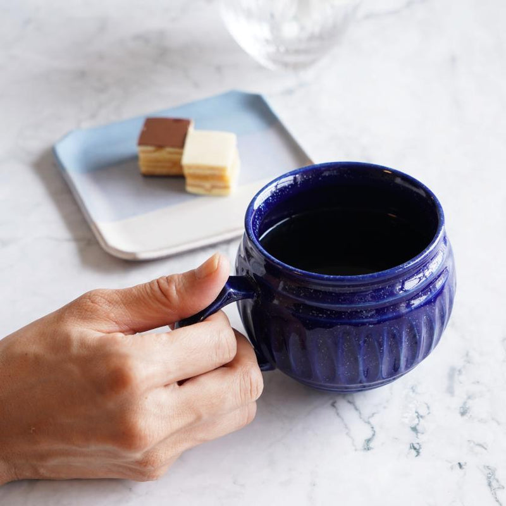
Before I do anything, I need to know how wide the layered cake slice near (210, 162) is. Report lengths in m. A rough figure will do.
0.03 m
how wide is the blue ceramic mug, more than 0.05 m? (yes/no)
yes
How long is the mug rim (m)? A rough figure will do.
0.08 m
Where along the depth axis is the mug rim, counting from the camera (m)? A rough figure will do.
0.46 m
